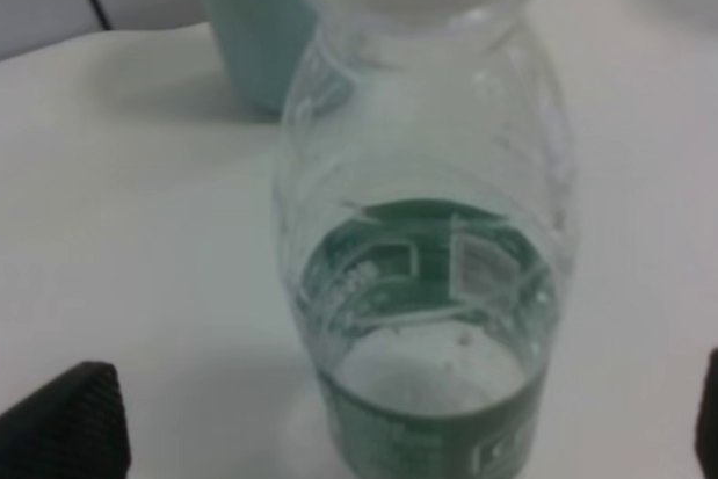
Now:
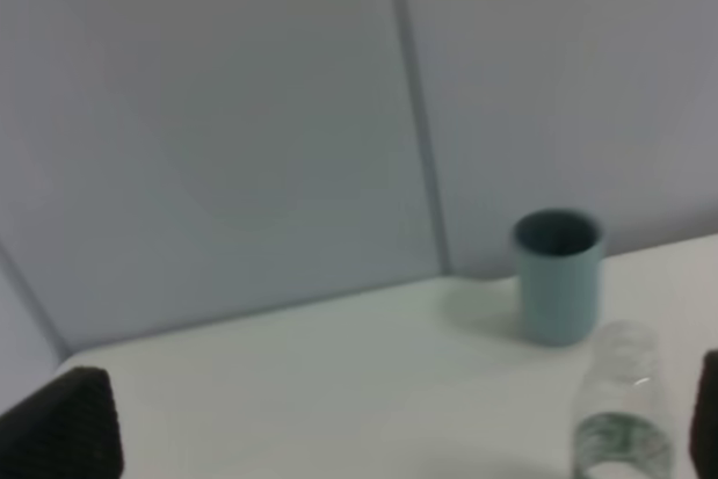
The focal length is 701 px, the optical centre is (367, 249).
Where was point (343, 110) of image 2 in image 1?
out of view
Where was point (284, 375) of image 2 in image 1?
out of view
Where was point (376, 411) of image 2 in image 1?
[5, 164]
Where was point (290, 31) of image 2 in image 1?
out of view
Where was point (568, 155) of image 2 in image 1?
out of view
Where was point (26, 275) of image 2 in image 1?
out of view
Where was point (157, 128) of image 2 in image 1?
out of view
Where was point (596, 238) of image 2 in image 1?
out of view
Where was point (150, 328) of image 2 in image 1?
out of view
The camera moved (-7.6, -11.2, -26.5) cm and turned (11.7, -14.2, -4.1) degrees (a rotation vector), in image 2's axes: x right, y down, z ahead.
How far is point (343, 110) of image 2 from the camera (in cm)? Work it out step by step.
In image 1: out of view, so can't triangulate
Depth by eye ≈ 60.5 cm
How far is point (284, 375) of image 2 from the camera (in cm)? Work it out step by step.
In image 1: out of view, so can't triangulate
Depth by eye ≈ 62.8 cm
